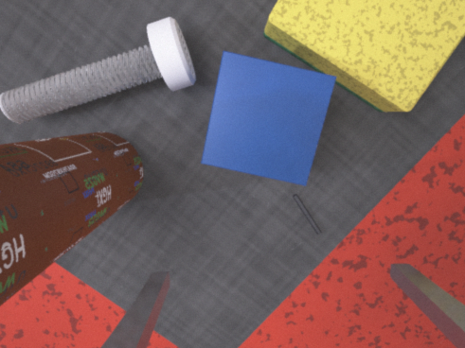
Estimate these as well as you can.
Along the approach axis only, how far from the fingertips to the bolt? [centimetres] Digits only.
7.1

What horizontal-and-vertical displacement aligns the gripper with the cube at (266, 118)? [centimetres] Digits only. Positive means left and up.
(0.1, 5.7)

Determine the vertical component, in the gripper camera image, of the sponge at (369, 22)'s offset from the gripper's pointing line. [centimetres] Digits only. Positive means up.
10.6

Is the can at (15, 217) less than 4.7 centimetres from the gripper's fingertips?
no

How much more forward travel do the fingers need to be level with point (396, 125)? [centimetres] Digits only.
9.7

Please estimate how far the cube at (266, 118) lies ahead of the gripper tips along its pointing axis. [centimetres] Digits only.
4.3

